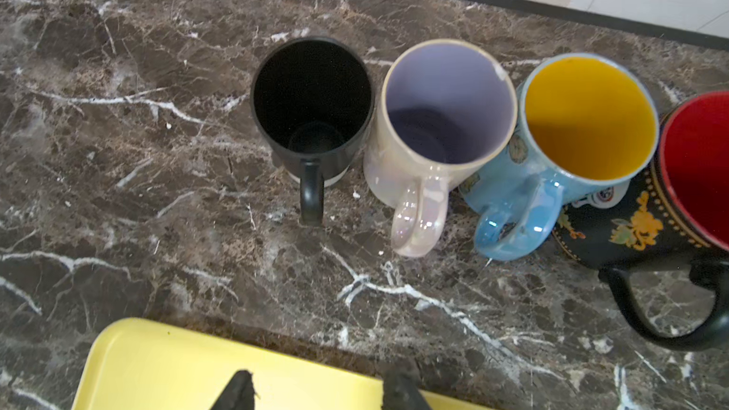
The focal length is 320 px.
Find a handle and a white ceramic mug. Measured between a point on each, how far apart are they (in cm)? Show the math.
Handle: pixel (535, 220), depth ≈ 19.9 cm
White ceramic mug: pixel (450, 115), depth ≈ 26.5 cm
Difference across the image ≈ 8.3 cm
Depth difference = 26.5 − 19.9 = 6.6 cm
Total distance = √(difference across the image² + depth difference²) = √(8.3² + 6.6²) = 10.6 cm
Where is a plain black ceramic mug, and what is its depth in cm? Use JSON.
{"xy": [311, 92], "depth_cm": 27.6}
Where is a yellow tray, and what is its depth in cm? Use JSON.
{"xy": [157, 373], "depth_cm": 27.4}
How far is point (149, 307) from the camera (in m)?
0.291
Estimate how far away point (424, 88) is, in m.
0.248
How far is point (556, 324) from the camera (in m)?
0.278
